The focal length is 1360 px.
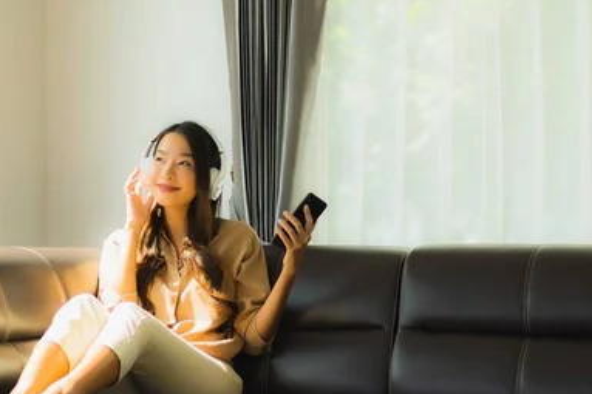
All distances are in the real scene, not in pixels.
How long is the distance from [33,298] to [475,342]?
1.17 meters

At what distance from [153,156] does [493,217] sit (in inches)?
44.1

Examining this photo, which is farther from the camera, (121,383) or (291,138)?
(291,138)

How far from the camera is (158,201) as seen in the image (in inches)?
150

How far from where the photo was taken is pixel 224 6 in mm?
4619

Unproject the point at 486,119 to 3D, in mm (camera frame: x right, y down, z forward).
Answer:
(596, -242, 4291)

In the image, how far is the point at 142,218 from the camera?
381cm

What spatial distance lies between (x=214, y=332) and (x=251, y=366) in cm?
18

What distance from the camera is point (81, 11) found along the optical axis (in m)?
5.00

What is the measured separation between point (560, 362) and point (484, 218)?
2.84 ft

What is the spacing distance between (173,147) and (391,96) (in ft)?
3.00

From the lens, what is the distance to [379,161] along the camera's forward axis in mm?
4440

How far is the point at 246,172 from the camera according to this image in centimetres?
454

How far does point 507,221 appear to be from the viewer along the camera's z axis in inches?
168

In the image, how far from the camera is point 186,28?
15.8 feet

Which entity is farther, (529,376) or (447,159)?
(447,159)

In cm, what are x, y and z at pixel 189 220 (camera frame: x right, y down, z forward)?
(-30, 7, 384)

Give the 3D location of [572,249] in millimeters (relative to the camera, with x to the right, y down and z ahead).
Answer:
(742, 141, 3677)

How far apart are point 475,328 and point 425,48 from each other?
1099mm

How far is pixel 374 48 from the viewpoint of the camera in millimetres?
4457

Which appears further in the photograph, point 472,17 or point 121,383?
point 472,17
